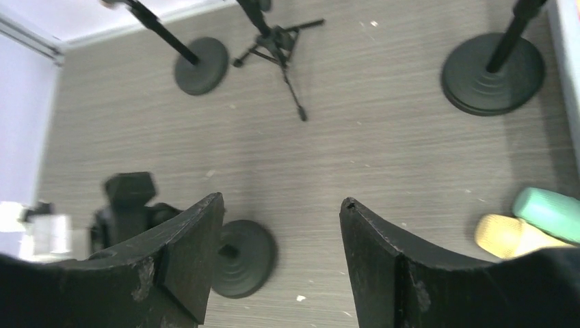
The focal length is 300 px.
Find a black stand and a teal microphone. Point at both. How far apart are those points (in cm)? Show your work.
Black stand: at (494, 70), depth ≈ 35.8 cm
Teal microphone: at (548, 210), depth ≈ 30.0 cm
Offset in the image plane ≈ 16.4 cm
Depth offset = 35.8 - 30.0 = 5.8 cm
Distance = sqrt(offset in the image plane^2 + depth offset^2) = sqrt(16.4^2 + 5.8^2) = 17.4 cm
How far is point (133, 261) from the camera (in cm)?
6.9
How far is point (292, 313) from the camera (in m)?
0.402
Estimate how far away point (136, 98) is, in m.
0.585
